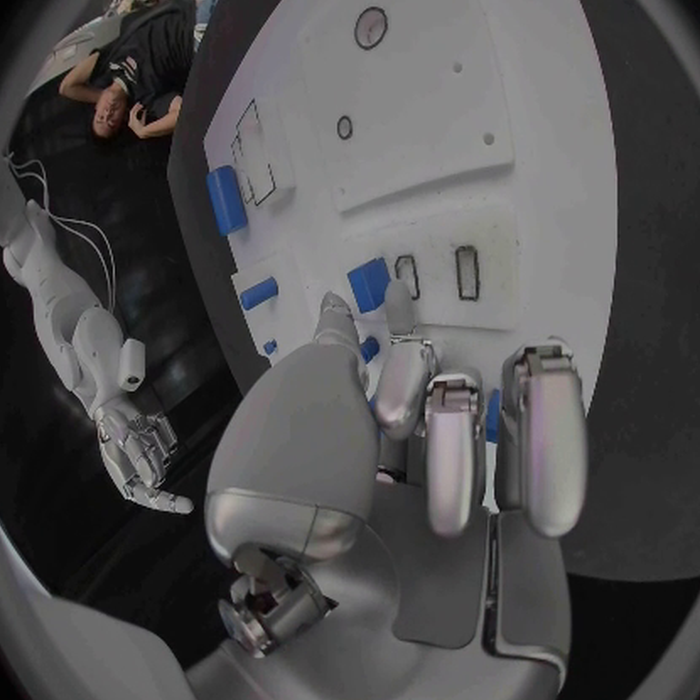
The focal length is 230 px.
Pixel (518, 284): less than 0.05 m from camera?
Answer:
No
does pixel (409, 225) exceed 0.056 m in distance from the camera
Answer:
Yes
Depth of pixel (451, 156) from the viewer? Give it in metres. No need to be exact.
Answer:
About 0.09 m
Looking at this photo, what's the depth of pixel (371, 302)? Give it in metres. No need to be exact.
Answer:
About 0.13 m
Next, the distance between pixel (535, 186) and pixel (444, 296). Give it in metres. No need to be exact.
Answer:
About 0.07 m
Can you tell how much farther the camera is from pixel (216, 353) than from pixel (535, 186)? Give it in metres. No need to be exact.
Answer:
About 0.97 m
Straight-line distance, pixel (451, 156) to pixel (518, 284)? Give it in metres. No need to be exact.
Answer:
About 0.06 m
